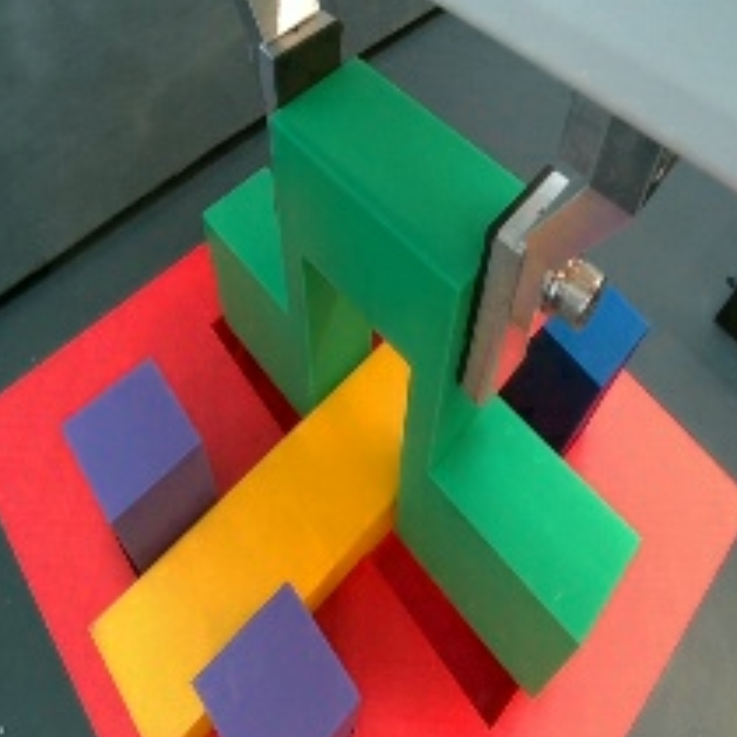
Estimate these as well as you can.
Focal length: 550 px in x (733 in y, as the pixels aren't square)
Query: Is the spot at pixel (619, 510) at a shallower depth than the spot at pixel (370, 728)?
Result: No.
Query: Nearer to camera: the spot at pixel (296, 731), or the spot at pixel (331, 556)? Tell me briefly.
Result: the spot at pixel (296, 731)
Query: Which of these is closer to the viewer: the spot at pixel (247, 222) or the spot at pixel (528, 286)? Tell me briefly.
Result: The spot at pixel (528, 286), I think.
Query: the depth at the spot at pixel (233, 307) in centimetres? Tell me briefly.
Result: I'd estimate 22.0 cm.
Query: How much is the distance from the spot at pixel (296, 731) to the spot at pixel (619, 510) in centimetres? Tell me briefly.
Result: roughly 15.2 cm
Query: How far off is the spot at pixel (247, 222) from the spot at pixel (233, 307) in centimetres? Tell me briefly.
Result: Estimated: 3.1 cm.
